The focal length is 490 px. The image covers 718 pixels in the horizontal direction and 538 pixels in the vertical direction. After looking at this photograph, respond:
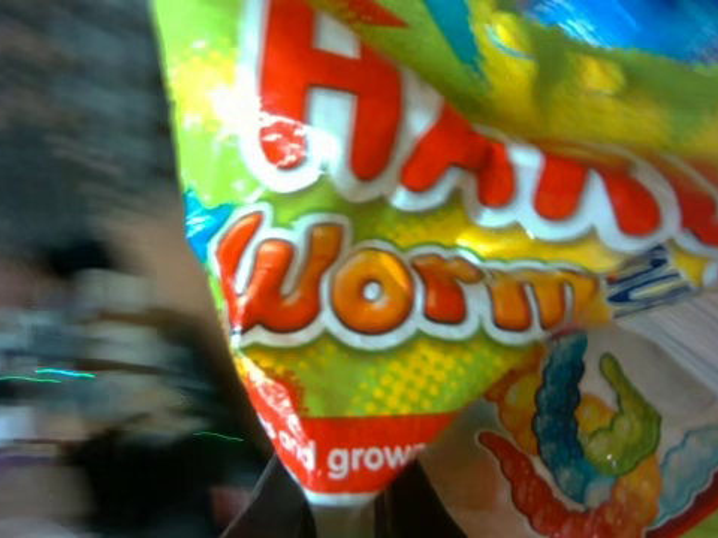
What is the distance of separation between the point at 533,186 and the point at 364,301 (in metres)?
0.031

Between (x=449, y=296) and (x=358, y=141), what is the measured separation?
0.98 inches

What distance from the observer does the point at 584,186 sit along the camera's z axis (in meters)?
0.073

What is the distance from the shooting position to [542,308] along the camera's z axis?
7.2 cm

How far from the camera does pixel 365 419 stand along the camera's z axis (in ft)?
0.207

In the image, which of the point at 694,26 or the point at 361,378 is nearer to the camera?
the point at 361,378

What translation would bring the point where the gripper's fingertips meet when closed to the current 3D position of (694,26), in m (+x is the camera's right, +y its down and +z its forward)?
(0.099, -0.104, 0.046)

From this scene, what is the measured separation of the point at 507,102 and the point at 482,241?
2.8 cm

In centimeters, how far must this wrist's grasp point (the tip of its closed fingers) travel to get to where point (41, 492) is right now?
30.2

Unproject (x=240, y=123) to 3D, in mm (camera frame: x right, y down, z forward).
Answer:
(-17, -21, 69)

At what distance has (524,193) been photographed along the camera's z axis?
0.240 feet

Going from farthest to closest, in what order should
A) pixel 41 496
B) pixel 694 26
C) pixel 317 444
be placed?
pixel 41 496 → pixel 694 26 → pixel 317 444

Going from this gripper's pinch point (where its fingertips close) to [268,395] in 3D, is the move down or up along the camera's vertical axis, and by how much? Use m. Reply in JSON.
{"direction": "up", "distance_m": 0.018}

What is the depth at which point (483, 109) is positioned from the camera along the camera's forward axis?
0.084m

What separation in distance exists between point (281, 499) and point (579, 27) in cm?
15.1

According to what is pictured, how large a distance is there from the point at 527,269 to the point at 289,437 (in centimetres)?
4.2

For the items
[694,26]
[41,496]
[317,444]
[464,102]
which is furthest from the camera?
[41,496]

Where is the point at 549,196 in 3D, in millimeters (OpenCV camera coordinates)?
(28, -11, 73)

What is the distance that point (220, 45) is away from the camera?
7.0cm

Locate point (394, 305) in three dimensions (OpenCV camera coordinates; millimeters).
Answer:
(5, 5, 65)

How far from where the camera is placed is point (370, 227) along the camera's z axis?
0.068 metres

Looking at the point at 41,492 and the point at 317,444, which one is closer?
the point at 317,444

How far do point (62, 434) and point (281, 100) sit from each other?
13.57 inches

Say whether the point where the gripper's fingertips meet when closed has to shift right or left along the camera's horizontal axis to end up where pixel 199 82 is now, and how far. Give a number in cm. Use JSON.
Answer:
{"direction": "left", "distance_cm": 2.1}

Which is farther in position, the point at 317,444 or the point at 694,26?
the point at 694,26

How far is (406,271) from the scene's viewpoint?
2.66 inches

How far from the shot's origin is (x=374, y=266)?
6.7cm
